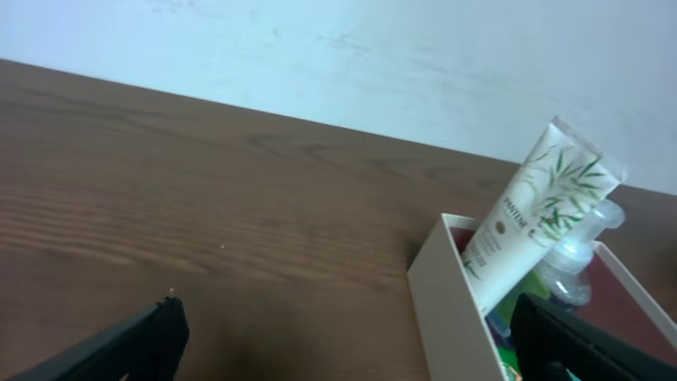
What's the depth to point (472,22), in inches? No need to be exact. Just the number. 21
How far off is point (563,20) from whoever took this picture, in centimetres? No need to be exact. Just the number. 53
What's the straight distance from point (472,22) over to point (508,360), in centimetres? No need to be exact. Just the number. 47
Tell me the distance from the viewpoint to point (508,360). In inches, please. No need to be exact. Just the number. 11
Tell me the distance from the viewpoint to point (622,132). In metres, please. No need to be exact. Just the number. 0.66
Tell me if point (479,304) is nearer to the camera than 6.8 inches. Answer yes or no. No.
